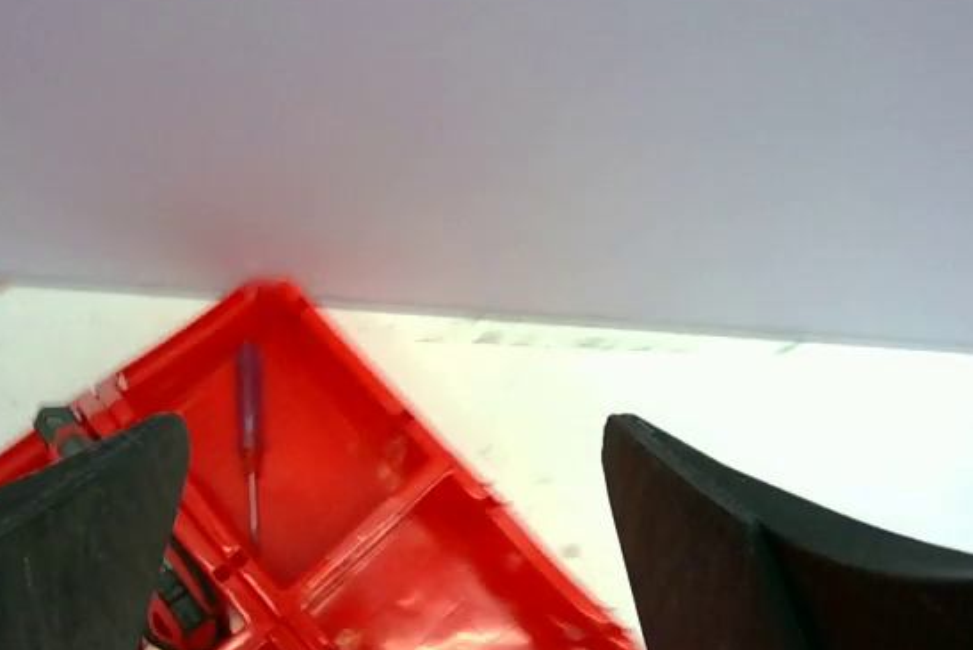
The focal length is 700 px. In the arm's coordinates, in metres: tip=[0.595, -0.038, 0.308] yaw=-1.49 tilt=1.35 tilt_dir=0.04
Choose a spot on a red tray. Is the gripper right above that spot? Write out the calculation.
Red tray: at (411, 636)
Where the gripper would land: (340, 577)
Gap right in the picture ~ 0.044 m
Gap up in the picture ~ -0.021 m
Picture right, in the arm's axes = (cos(yaw), sin(yaw)) = (cos(-1.49), sin(-1.49)) = (0.081, -0.997)
Picture up, in the arm's axes = (-sin(yaw), cos(yaw)) = (0.997, 0.081)
Move = gap right * picture right + gap up * picture up = 0.044 * (0.081, -0.997) + (-0.021) * (0.997, 0.081) = (-0.017, -0.046) m
Target = tip + move = (0.595, -0.038) + (-0.017, -0.046) = (0.578, -0.084) m
Distance to move = sqrt((-0.017)**2 + (-0.046)**2) = 0.049 m
Lined up (within 0.02 m)? 0.049 >= 0.02, so no
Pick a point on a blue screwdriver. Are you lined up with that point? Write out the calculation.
Blue screwdriver: at (249, 396)
Where the gripper would land: (340, 577)
Gap right in the picture ~ -0.058 m
Gap up in the picture ~ 0.114 m
Picture right, in the arm's axes = (cos(yaw), sin(yaw)) = (cos(-1.49), sin(-1.49)) = (0.081, -0.997)
Picture up, in the arm's axes = (-sin(yaw), cos(yaw)) = (0.997, 0.081)
Move = gap right * picture right + gap up * picture up = -0.058 * (0.081, -0.997) + 0.114 * (0.997, 0.081) = (0.109, 0.067) m
Target = tip + move = (0.595, -0.038) + (0.109, 0.067) = (0.704, 0.029) m
Distance to move = sqrt(0.109**2 + 0.067**2) = 0.128 m
Lined up (within 0.02 m)? 0.128 >= 0.02, so no
